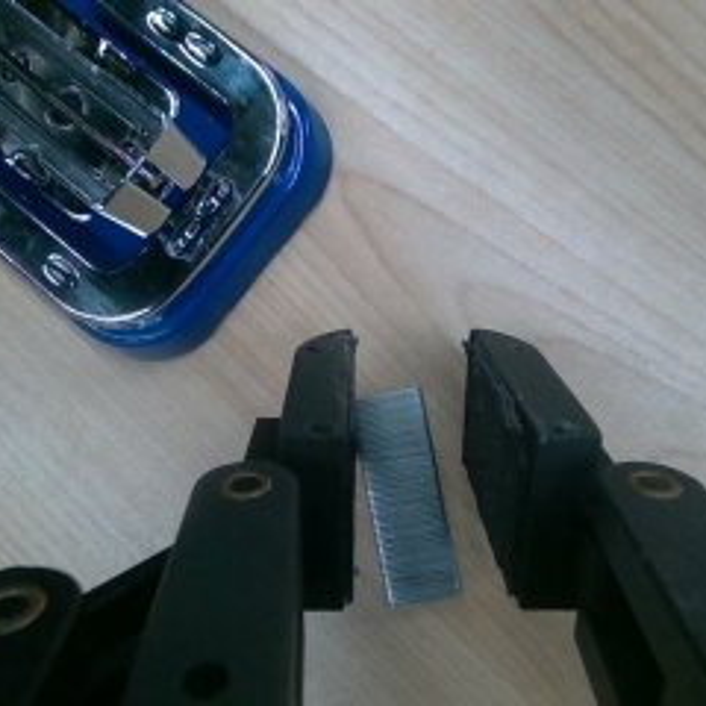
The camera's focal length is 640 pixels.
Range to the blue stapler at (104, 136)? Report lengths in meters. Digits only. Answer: 0.101
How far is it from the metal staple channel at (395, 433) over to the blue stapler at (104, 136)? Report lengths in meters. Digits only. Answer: 0.065
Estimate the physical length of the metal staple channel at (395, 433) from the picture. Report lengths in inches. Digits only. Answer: 1.2
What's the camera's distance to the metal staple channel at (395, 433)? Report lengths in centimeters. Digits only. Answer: 9.5
